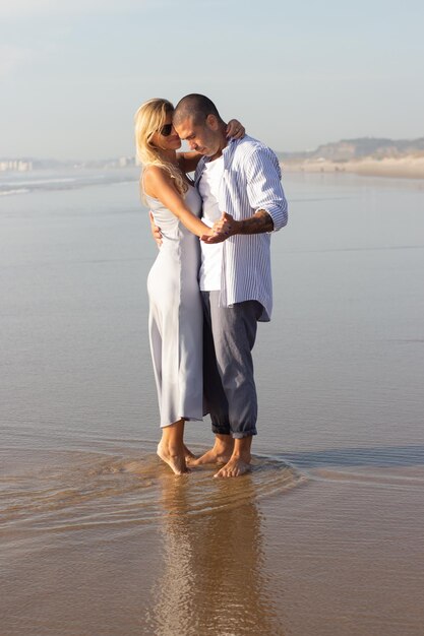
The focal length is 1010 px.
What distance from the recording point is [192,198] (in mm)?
4516

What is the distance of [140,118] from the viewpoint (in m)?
4.53

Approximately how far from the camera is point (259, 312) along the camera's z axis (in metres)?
4.53

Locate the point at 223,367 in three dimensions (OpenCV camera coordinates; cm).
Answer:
(5, 22, 448)

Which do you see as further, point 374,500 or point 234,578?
point 374,500

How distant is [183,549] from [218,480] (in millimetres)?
864

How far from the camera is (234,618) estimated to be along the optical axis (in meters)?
2.88

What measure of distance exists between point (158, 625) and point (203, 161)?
7.80 feet

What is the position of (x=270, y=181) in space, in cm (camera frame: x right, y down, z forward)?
(25, -58, 431)

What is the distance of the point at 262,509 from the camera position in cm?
385

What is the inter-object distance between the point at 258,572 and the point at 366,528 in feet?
1.77

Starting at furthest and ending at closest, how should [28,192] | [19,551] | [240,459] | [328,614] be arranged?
[28,192] → [240,459] → [19,551] → [328,614]

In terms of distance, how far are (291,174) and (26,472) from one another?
1873 inches

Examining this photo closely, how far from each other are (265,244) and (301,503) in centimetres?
120

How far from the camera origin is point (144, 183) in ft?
15.0

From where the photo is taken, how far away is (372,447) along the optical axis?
4.56 m

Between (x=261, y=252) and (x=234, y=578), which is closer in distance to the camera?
(x=234, y=578)

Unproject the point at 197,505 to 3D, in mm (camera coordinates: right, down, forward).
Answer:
(-55, 730, 3947)

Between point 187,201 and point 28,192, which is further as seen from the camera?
point 28,192

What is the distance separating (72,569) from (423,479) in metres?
1.58

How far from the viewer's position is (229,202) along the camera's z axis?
4.39 m

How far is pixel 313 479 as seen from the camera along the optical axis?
4199mm

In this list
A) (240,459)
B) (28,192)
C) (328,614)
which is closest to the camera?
(328,614)
